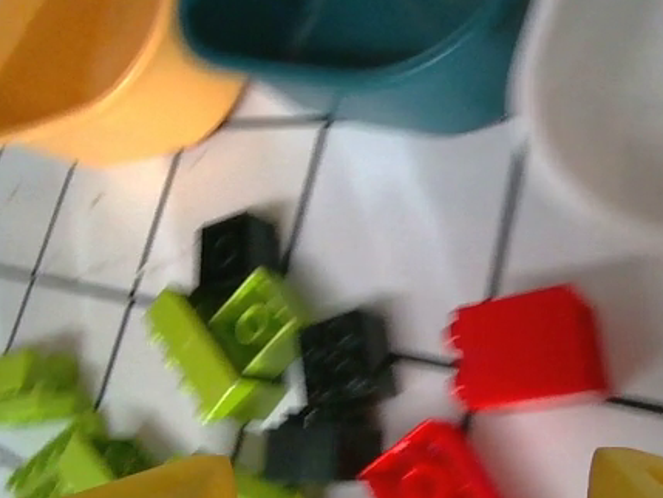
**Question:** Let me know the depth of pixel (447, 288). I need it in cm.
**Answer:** ~22.8 centimeters

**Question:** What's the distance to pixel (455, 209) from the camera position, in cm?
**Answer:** ~23.6 centimeters

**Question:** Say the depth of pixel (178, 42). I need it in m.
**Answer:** ~0.280 meters

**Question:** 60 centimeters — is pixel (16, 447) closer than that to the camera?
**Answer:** yes

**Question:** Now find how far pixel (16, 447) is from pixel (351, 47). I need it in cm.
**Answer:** ~28.2 centimeters

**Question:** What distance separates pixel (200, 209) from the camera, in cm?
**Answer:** ~32.4 centimeters

